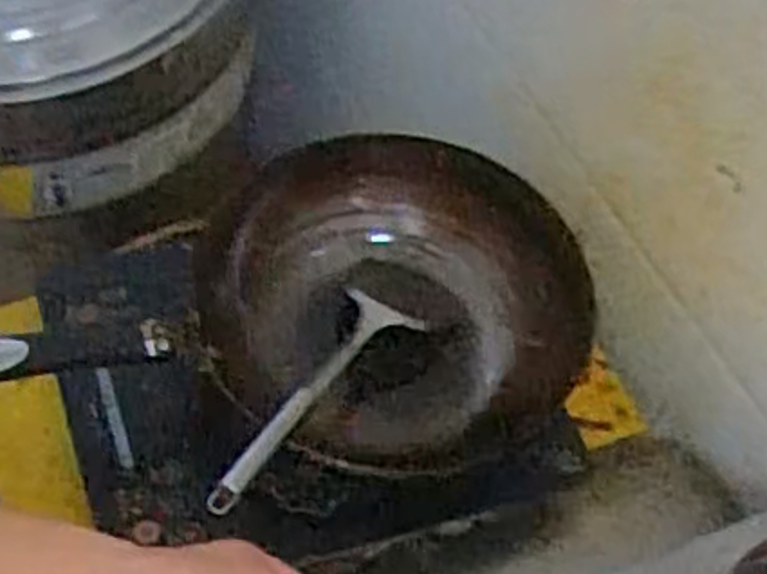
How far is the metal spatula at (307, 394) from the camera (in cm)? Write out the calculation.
Edges: (208, 509), (418, 318)
True size ≈ 19.9 cm
Size in pixels = √((418 − 208)² + (509 − 318)²) = 284 px
Focal length ≈ 1160 px
Distance = focal length × true size ÷ size in pixels = 1160 × 19.9 ÷ 284 = 81.3 cm
